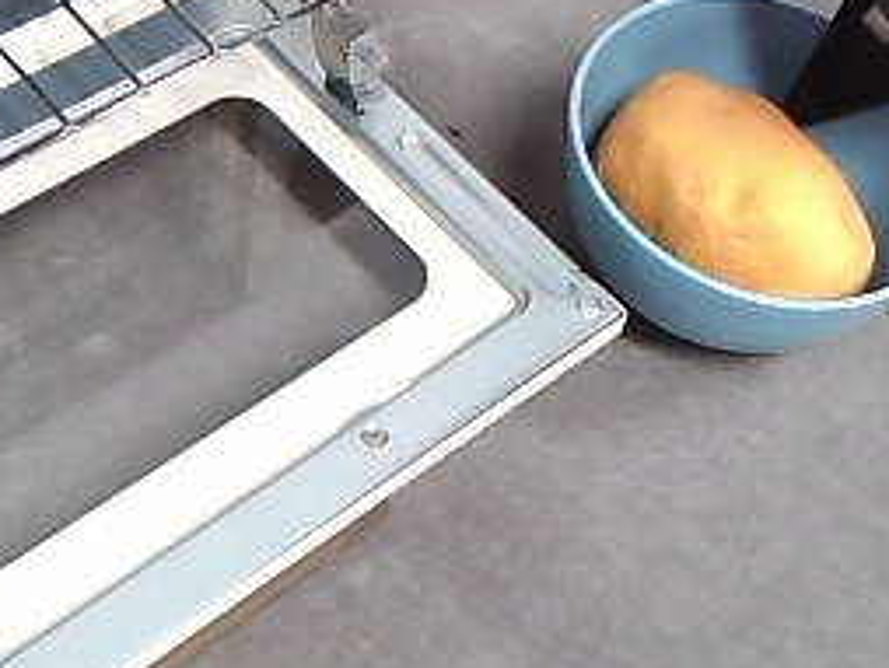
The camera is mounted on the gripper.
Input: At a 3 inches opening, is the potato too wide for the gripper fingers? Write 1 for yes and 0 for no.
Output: 0
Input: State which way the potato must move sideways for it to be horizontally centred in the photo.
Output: left
